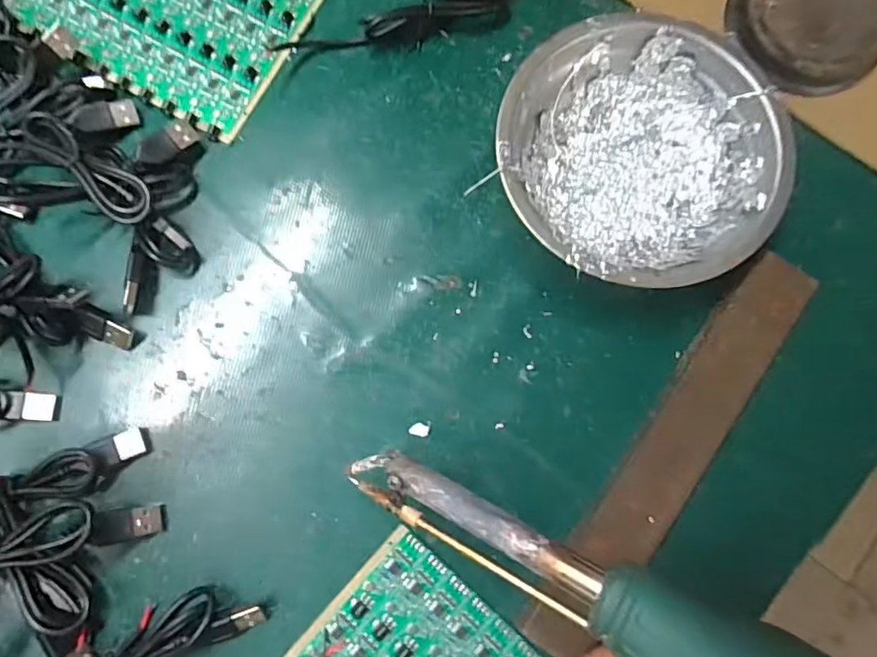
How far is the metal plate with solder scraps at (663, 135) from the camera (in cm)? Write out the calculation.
Endpoints: (494, 150), (797, 152)
True size ≈ 14.3 cm
Size in pixels = sqrt((797 - 494)^2 + (152 - 150)^2) = 303 px
Focal length ≈ 540 px
Depth = focal length * true size / size in pixels = 540 * 14.3 / 303 = 25.5 cm
